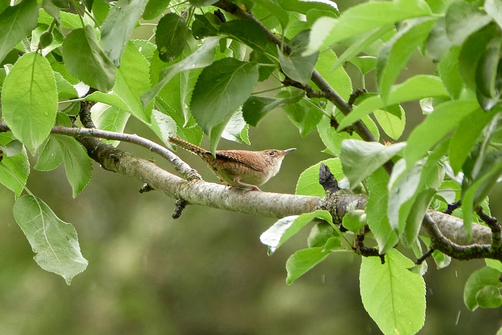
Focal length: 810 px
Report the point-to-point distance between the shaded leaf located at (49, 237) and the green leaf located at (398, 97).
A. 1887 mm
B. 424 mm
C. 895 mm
B
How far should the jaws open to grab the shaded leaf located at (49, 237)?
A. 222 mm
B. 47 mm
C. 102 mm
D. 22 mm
B
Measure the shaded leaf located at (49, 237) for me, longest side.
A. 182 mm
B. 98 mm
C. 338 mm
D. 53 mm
B
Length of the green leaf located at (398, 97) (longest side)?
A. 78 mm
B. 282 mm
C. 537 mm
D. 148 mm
A
